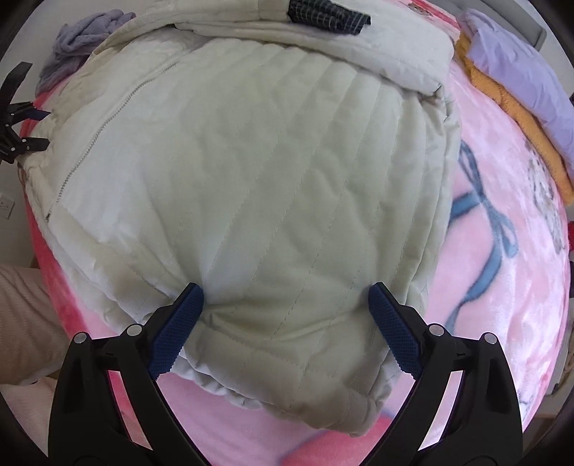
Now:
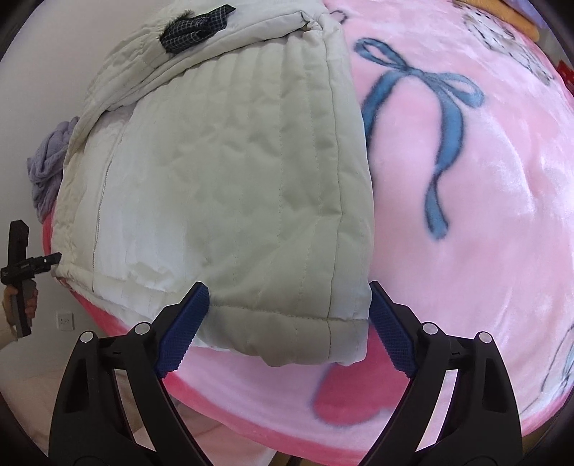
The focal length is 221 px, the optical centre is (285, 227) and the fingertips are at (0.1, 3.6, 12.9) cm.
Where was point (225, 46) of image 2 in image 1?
[352, 56]
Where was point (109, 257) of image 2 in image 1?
[89, 199]
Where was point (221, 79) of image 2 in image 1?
[336, 89]
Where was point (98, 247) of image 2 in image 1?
[78, 174]
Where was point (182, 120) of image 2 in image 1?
[270, 97]
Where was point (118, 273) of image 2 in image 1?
[94, 229]
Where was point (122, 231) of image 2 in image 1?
[124, 184]
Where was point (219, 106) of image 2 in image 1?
[324, 116]
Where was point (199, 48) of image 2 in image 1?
[324, 37]
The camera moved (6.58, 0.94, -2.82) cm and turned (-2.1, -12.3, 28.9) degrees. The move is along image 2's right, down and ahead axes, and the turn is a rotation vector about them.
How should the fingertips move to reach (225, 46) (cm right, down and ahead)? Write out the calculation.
Same point in image 1: (352, 56)
Lens distortion: too large to triangulate
Estimated depth ≈ 16.1 cm
Right of the camera ≈ -6.1 cm
Down from the camera ≈ -18.4 cm
From the fingertips = (right, down, depth) − fingertips = (-6.1, -18.4, 16.1) − (0.1, 3.6, 12.9) = (-6.2, -22.0, 3.2) cm
If I closed now, would that point be between the fingertips? no
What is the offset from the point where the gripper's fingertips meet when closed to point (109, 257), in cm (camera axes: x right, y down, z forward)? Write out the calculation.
Same point in image 1: (89, 199)
Lens distortion: too large to triangulate
Estimated depth ≈ 15.8 cm
Right of the camera ≈ -16.7 cm
Down from the camera ≈ 2.8 cm
From the fingertips = (right, down, depth) − fingertips = (-16.7, 2.8, 15.8) − (0.1, 3.6, 12.9) = (-16.8, -0.8, 2.9) cm
If I closed now, would that point be between the fingertips? no
